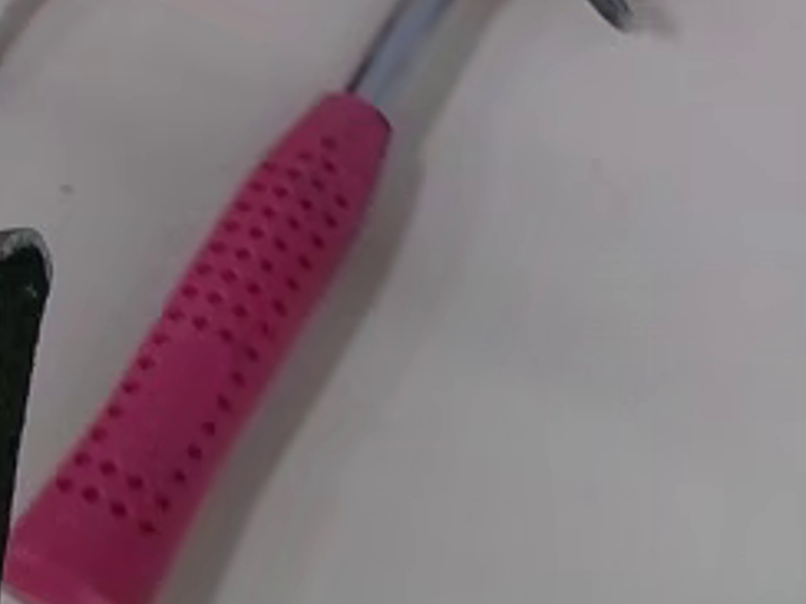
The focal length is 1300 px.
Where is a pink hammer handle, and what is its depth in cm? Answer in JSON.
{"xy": [97, 539], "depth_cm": 17.8}
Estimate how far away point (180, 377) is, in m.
0.195
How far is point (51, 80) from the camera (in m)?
0.245
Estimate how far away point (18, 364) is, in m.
0.097
